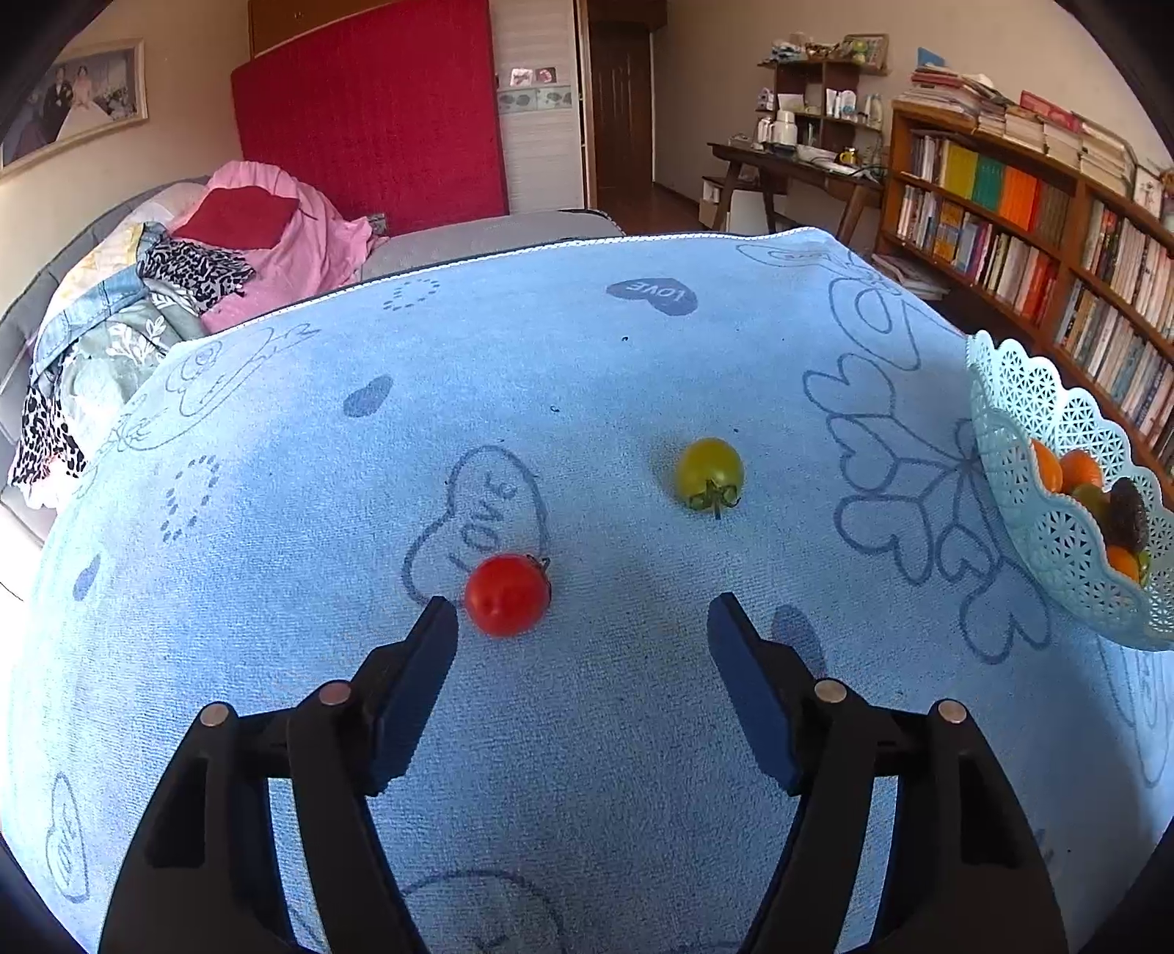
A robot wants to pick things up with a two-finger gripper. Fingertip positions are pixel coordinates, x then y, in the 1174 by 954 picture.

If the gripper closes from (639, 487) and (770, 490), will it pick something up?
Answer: Yes

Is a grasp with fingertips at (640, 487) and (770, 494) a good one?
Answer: Yes

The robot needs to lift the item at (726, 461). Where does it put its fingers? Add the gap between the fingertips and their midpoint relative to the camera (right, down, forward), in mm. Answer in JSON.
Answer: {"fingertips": [[648, 476], [765, 503]], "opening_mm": 49, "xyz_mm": [50, 2, 177]}

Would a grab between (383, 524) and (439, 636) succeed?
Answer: No

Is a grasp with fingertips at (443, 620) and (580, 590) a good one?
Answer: Yes

